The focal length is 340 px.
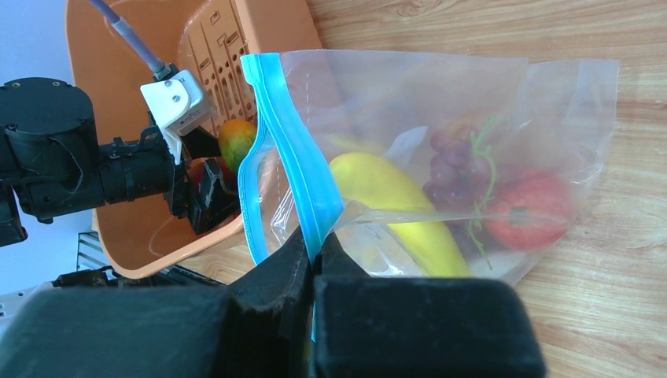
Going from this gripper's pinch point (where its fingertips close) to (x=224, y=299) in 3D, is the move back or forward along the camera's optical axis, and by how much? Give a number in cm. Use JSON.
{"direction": "back", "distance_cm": 11.0}

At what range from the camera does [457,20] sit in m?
0.323

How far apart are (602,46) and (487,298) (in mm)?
328

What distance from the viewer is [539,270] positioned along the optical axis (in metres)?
0.285

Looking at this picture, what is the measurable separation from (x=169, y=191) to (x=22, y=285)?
0.631 m

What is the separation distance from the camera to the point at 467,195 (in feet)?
0.918

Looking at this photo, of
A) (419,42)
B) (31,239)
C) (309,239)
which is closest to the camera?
(309,239)

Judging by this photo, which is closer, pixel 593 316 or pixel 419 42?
pixel 593 316

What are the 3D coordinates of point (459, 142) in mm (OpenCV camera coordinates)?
(112, -39, 291)

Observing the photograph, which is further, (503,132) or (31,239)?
(31,239)

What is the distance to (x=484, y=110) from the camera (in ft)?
0.961

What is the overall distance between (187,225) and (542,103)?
40.1 centimetres

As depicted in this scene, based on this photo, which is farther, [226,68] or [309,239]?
[226,68]

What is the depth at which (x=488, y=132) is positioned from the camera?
29.1 cm

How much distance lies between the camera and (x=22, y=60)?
0.654 m

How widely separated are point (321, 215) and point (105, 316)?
83mm

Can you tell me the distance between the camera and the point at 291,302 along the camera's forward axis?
0.067 m

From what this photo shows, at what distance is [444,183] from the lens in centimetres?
28.2

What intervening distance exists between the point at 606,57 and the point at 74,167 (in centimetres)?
42.9

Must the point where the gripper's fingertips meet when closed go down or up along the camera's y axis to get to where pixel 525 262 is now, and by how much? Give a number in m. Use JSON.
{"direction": "down", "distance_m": 0.045}

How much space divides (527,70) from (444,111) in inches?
3.10

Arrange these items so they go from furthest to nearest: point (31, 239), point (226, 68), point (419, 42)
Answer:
point (31, 239)
point (226, 68)
point (419, 42)

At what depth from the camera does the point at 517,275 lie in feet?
0.929

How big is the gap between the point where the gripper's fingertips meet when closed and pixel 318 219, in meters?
0.037

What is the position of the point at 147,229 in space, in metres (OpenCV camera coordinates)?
(-0.216, 0.050, 0.397)

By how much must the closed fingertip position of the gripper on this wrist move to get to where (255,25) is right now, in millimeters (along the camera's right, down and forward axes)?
(-51, -141, 106)

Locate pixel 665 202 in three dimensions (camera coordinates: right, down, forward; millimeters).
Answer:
(243, 11, 243)
